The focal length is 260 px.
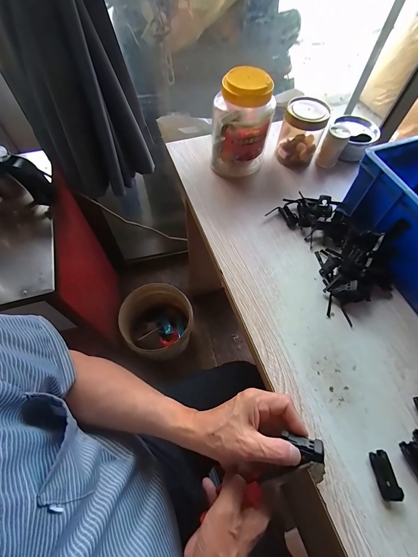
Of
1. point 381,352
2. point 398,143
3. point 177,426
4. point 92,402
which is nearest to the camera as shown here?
point 177,426

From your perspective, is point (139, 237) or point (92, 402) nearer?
point (92, 402)

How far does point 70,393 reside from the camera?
344 mm

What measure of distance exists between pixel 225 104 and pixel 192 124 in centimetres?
41.4

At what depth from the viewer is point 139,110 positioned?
62.8 cm

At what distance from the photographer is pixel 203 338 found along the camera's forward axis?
1.152 m

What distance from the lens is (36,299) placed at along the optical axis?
48.8 cm

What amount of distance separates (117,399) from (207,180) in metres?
0.440

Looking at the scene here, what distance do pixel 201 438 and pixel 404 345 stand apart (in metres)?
0.325

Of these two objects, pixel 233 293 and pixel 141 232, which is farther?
pixel 141 232

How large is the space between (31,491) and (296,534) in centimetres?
96.5

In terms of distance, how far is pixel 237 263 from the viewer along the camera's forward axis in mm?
466

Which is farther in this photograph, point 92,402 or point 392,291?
point 392,291

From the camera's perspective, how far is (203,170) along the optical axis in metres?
0.566

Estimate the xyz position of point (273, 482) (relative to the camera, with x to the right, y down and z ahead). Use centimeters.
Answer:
(7.4, 23.4, 30.4)

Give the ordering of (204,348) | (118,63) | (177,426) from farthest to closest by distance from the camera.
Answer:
(204,348) > (118,63) > (177,426)

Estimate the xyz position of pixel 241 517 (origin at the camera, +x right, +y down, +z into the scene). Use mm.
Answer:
(35, 260, 287)

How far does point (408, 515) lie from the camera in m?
0.301

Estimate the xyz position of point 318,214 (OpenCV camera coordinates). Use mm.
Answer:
(210, -122, 505)

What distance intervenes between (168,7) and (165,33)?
69 mm

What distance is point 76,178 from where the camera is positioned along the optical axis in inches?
39.04

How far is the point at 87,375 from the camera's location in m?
0.361

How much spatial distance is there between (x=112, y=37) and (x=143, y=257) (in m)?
0.860
